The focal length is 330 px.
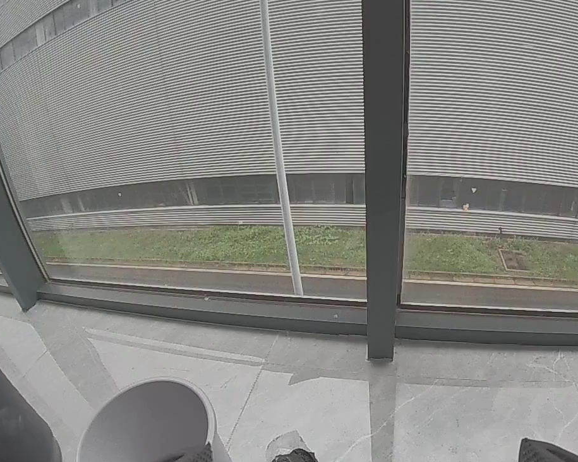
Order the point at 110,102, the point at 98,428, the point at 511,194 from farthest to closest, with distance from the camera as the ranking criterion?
1. the point at 110,102
2. the point at 511,194
3. the point at 98,428

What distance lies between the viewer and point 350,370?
0.742 meters

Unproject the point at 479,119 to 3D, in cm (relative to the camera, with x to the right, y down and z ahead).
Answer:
(39.5, -25.4, 61.7)

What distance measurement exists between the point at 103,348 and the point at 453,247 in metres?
1.079

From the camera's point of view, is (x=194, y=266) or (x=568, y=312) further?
(x=194, y=266)

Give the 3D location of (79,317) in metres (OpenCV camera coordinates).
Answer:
(-0.804, 0.294, 1.136)

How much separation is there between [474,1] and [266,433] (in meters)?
0.989

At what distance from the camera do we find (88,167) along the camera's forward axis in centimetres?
100.3

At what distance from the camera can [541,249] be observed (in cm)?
65.8

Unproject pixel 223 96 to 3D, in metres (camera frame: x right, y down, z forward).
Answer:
(-0.164, -0.324, 0.783)

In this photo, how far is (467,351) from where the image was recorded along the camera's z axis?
0.715 meters

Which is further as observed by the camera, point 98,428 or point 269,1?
point 269,1

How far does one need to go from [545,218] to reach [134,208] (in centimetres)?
115.2

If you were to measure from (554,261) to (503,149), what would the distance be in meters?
0.328

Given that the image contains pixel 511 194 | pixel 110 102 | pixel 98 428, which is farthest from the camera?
pixel 110 102

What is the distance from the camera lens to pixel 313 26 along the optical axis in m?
0.651

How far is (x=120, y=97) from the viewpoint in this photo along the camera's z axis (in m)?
0.868

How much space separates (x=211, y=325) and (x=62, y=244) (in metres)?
0.743

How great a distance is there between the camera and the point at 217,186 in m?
0.888

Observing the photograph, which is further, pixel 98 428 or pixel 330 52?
pixel 330 52

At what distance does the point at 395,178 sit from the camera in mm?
557

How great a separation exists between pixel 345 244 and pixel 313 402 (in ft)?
1.318

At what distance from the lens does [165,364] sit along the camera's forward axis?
862 mm
